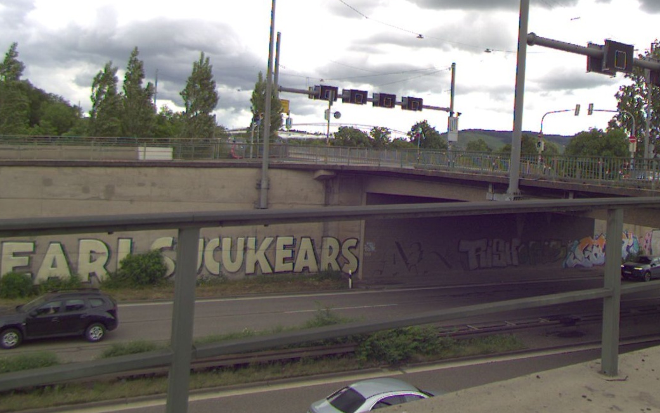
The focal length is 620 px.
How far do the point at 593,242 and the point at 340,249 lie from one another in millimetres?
23522

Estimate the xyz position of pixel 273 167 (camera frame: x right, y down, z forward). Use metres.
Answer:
(-3.20, -2.18, 36.05)

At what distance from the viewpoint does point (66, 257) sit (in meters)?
31.8

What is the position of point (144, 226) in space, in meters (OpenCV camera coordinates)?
(-9.52, 0.96, 33.16)

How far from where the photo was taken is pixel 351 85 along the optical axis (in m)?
56.9

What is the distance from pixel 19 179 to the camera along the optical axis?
1201 inches

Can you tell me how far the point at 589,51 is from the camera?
2628cm

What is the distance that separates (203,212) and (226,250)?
2.47 m

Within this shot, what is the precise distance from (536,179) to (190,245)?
744 inches

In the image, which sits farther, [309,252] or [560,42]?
[309,252]

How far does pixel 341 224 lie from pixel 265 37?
11.6m

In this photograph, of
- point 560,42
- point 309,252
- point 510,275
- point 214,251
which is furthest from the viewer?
point 510,275

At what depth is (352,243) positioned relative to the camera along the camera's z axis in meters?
38.8

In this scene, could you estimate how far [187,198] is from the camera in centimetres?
3402

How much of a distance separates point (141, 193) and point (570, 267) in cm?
3047

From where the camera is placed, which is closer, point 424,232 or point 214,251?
point 214,251

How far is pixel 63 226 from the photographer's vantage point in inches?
1238

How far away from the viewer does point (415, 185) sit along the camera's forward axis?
110 ft

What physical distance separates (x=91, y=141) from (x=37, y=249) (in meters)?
8.74

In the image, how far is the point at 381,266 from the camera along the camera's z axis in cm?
3958

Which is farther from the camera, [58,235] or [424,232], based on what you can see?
[424,232]

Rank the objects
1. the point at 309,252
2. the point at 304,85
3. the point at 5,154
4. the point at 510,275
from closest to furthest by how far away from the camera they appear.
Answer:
the point at 5,154 → the point at 309,252 → the point at 510,275 → the point at 304,85

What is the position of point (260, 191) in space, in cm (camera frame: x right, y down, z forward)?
(-381, -86, 3535)
